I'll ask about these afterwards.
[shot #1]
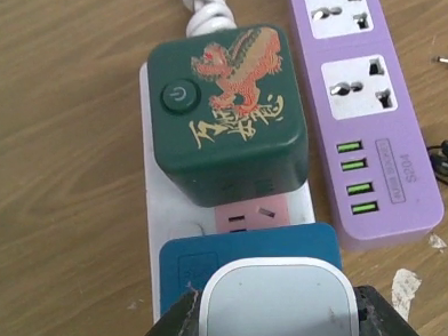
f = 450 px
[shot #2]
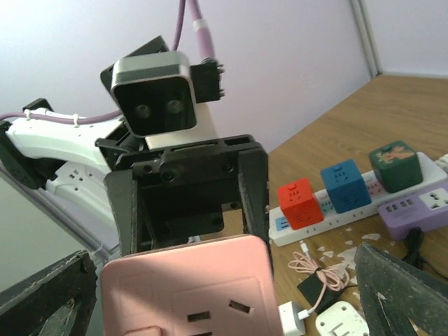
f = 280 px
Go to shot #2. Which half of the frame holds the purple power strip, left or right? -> right
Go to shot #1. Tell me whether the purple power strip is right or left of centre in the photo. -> right
